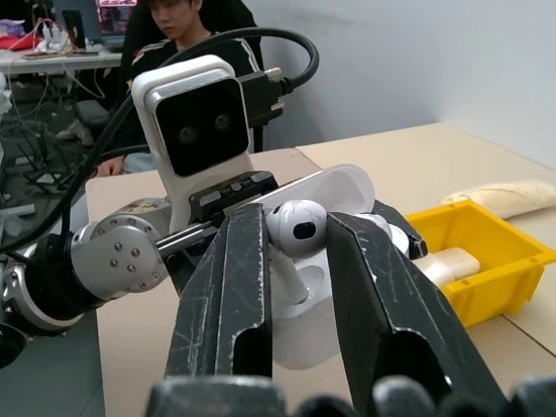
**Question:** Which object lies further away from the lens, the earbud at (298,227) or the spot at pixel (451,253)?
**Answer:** The spot at pixel (451,253).

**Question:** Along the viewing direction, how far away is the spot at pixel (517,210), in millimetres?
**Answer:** About 546 millimetres.

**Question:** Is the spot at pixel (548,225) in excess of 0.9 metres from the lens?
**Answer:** No.

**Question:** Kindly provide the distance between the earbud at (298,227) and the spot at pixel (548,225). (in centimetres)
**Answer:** About 56.9 centimetres.

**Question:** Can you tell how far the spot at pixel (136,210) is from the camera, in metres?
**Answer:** About 0.255 metres.

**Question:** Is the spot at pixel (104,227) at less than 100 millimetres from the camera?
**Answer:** No.

